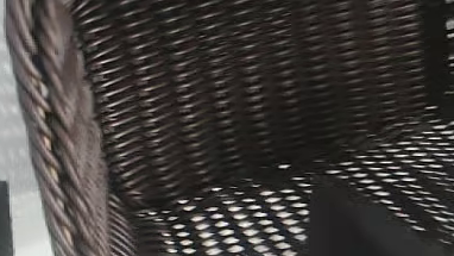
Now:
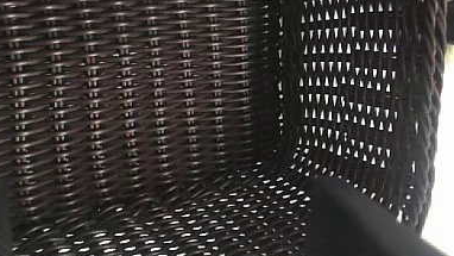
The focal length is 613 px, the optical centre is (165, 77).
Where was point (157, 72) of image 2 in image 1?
[313, 29]
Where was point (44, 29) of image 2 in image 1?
[194, 5]
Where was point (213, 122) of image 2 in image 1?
[377, 71]
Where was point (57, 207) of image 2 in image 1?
[225, 168]
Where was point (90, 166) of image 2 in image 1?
[253, 128]
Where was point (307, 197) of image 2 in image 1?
out of view
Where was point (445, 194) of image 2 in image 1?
out of view
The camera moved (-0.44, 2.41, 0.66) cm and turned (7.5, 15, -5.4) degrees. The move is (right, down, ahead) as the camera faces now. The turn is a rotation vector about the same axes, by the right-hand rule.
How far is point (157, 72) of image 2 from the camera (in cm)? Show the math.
Same point in image 1: (313, 29)
Lens distortion: small
Without the rotation = (313, 29) rotated by (-7.5, -15, 5.4) degrees = (150, 116)
Parallax in y = 116 - 72 = 44 px
Pixels from centre = 116 - 77 = 39 px
Depth = (focal length × move down - pixels from centre × move ahead) / parallax = (613 × 2.41 - 39 × 0.66) / 44 = (1477.33 - 25.74) / 44 = 1451.59 / 44 = 33.0 cm
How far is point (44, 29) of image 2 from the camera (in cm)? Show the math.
Same point in image 1: (194, 5)
Lens distortion: small
Without the rotation = (194, 5) rotated by (-7.5, -15, 5.4) degrees = (35, 81)
Parallax in y = 81 - 29 = 52 px
Pixels from centre = 81 - 77 = 4 px
Depth = (focal length × move down - pixels from centre × move ahead) / parallax = (613 × 2.41 - 4 × 0.66) / 52 = (1477.33 - 2.64) / 52 = 1474.69 / 52 = 28.4 cm
